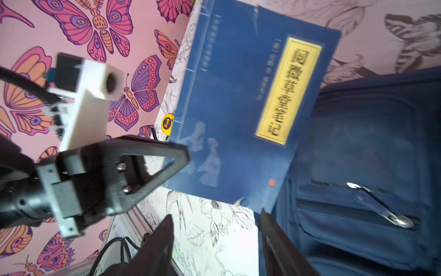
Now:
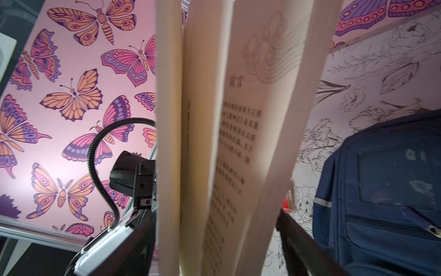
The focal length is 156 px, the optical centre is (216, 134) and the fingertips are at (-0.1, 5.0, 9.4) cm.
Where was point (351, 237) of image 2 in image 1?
[304, 225]
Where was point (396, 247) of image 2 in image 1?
[352, 235]
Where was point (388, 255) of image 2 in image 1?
[342, 244]
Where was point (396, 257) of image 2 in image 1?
[352, 246]
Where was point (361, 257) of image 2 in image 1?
[312, 244]
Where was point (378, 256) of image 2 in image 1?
[331, 244]
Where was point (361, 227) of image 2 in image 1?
[314, 214]
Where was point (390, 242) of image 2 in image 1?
[345, 230]
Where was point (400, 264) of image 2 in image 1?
[354, 253]
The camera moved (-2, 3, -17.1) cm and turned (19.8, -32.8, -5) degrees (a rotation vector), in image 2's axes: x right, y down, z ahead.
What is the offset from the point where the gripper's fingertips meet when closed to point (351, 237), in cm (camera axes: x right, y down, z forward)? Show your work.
Match in image 1: (304, 225)
Lens distortion: small
With the camera's turn undone = (304, 225) rotated by (-19.8, 32.8, 5) degrees = (669, 586)
Shift in y = 586 - 237 = 349 px
Pixels from centre = 586 - 134 = 452 px
Depth = (focal length * move down - pixels from centre * move ahead) / shift = (156 * 3 - 452 * (-17.1)) / 349 = (468 - (-7729.2)) / 349 = 8197.2 / 349 = 23.5 cm
Right of the camera: about 20.5 cm
Down from the camera: about 14.7 cm
Offset = (right, down, depth) - fingertips = (20.5, 14.7, 23.5) - (-0.1, 5.0, 9.4) = (20.6, 9.7, 14.1) cm
Between the fingers? no
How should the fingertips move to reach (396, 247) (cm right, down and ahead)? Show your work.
Match in image 1: (352, 235)
Lens distortion: small
With the camera's turn undone = (352, 235) rotated by (-19.8, 32.8, 5) degrees = (1708, 1371)
Shift in x = 1708 - 396 = 1312 px
Pixels from centre = 1708 - 216 = 1492 px
Depth = (focal length * move right - pixels from centre * move ahead) / shift = (156 * (-2) - 1492 * (-17.1)) / 1312 = (-312 - (-25513.2)) / 1312 = 25201.2 / 1312 = 19.2 cm
Right of the camera: about 22.3 cm
Down from the camera: about 13.0 cm
Offset = (right, down, depth) - fingertips = (22.3, 13.0, 19.2) - (-0.1, 5.0, 9.4) = (22.4, 8.0, 9.8) cm
Between the fingers? no
